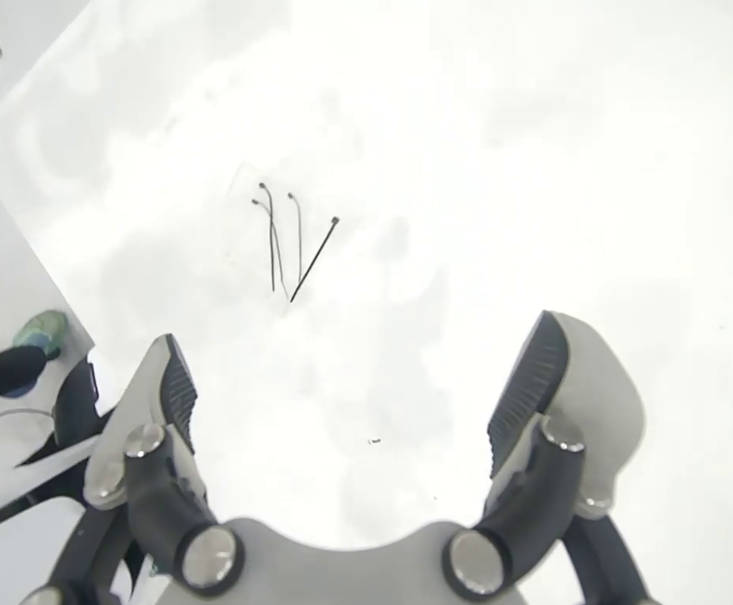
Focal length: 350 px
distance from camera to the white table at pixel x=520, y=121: 27.8 cm
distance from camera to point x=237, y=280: 32.5 cm
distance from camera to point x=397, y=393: 31.7 cm
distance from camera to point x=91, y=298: 34.8 cm
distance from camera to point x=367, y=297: 31.0 cm
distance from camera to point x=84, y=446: 56.0 cm
